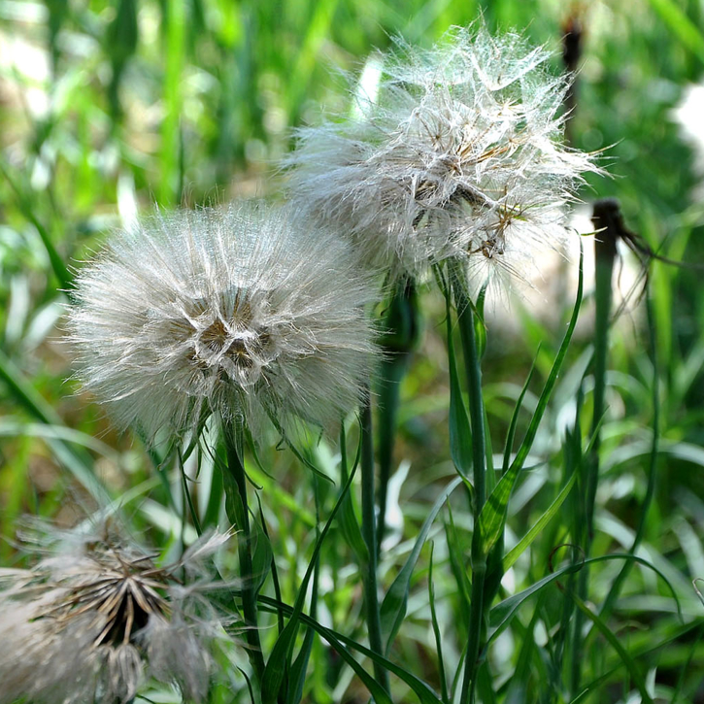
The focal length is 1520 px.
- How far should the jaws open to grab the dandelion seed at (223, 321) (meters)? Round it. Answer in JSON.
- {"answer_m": 0.08}
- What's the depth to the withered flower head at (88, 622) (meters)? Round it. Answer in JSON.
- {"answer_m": 0.39}
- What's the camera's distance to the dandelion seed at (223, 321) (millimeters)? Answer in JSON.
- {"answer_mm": 419}
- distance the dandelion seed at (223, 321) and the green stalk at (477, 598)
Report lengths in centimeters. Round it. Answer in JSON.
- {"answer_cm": 11}
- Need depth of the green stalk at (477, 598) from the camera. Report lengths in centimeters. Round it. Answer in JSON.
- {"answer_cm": 43}
